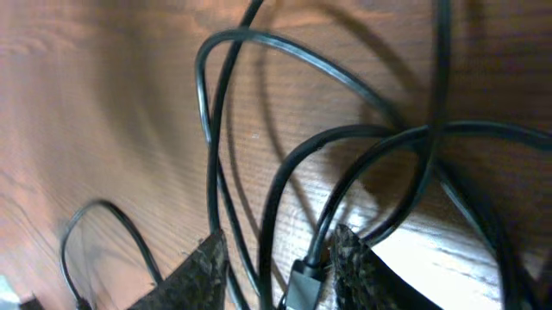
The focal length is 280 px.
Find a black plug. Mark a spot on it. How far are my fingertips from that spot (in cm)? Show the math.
Where the fingertips would meet: at (272, 256), depth ≈ 9.5 cm
Black plug: at (307, 276), depth ≈ 10.9 cm
Ahead = object depth - fingertip depth = 10.9 - 9.5 = 1.4 cm
Right of the fingertips ≈ 1.3 cm
Down from the fingertips ≈ 1.3 cm
Straight-line distance = √(ahead² + right² + down²) = √(1.4² + 1.3² + 1.3²) = 2.3 cm
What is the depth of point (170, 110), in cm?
18.3
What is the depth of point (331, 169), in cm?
12.1
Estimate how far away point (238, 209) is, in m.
0.156
